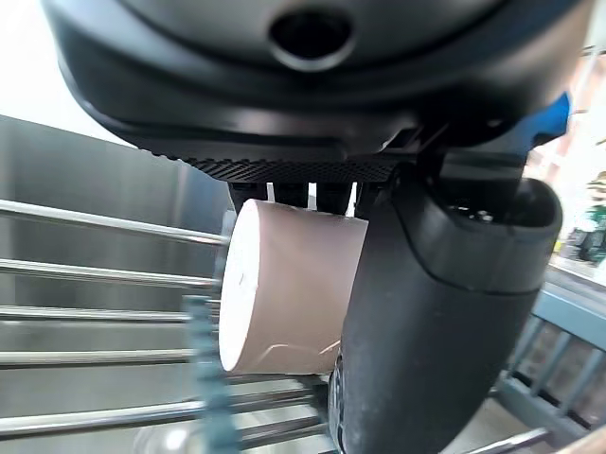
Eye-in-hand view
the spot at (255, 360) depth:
105 millimeters
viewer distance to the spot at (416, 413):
69 millimeters
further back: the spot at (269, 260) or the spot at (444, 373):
the spot at (269, 260)
